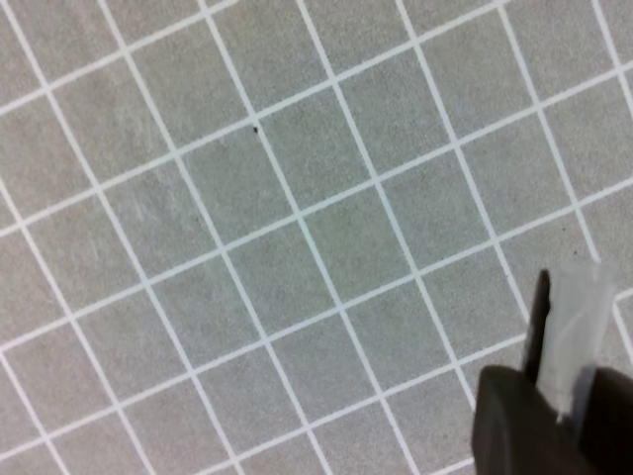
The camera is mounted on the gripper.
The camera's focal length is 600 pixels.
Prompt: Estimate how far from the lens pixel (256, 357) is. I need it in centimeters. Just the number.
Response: 28.6

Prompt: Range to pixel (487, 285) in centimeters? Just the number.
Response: 27.6

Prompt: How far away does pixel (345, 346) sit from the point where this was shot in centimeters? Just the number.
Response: 28.4

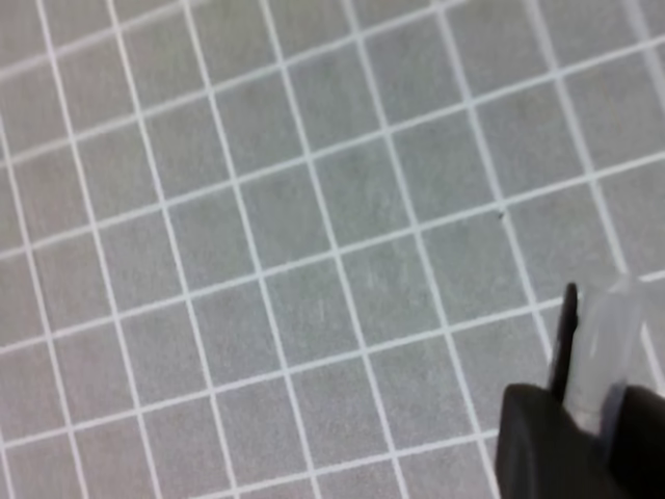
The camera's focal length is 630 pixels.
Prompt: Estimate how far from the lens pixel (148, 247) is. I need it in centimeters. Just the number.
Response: 31.6

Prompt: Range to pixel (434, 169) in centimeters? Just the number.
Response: 28.3

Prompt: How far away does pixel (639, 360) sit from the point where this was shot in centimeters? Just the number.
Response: 26.4

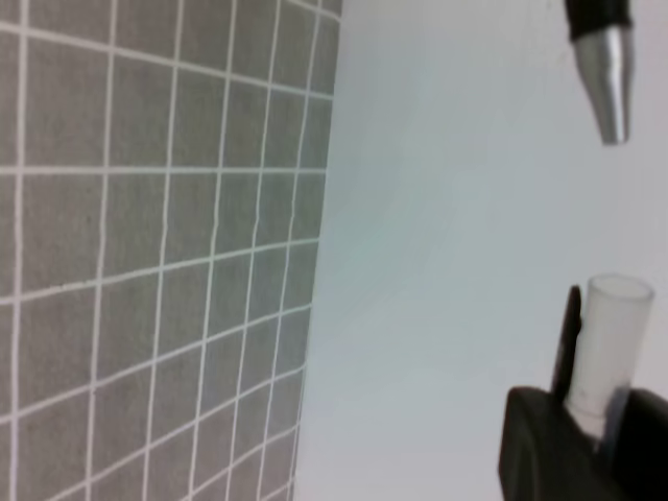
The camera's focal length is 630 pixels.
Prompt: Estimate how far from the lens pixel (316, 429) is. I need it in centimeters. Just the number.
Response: 54.8

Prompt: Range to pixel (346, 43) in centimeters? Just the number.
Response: 45.2

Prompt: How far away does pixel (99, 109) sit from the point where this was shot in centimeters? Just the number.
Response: 30.9

